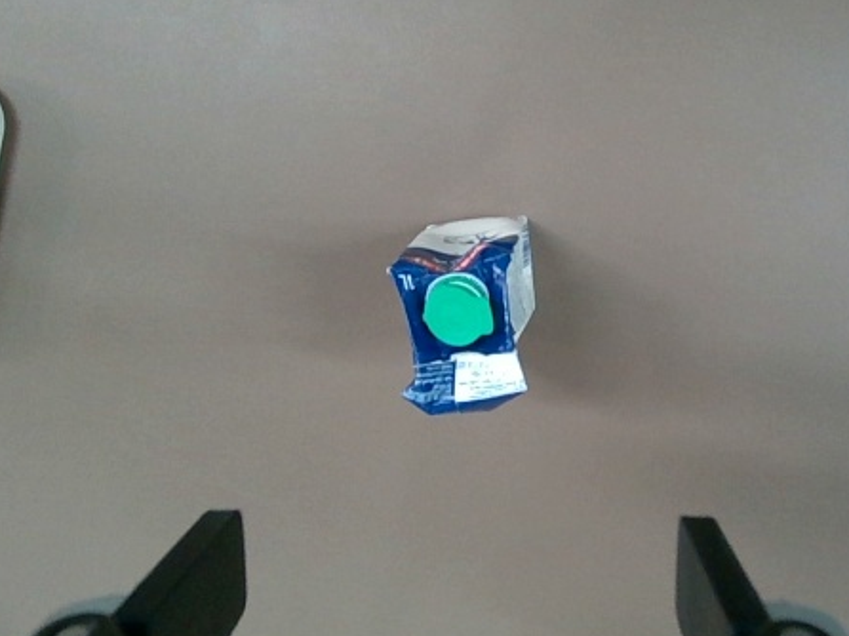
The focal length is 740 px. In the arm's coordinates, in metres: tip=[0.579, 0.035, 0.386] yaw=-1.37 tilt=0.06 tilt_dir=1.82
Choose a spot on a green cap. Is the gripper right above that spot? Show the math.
Green cap: pixel (459, 318)
Going straight down, the gripper lands at: (514, 343)
Gap right in the picture ≈ -0.026 m
Gap up in the picture ≈ 0.012 m
Picture right, in the arm's axes = (cos(yaw), sin(yaw)) = (cos(-1.37), sin(-1.37)) = (0.199, -0.980)
Picture up, in the arm's axes = (-sin(yaw), cos(yaw)) = (0.980, 0.199)
Move = gap right × picture right + gap up × picture up = -0.026 × (0.199, -0.980) + 0.012 × (0.980, 0.199) = (0.007, 0.028) m
New position = tip + move = (0.579, 0.035) + (0.007, 0.028) = (0.586, 0.063) m
Distance to move = √(0.007² + 0.028²) = 0.029 m
Lined up (within 0.02 m)? 0.029 ≥ 0.02, so no
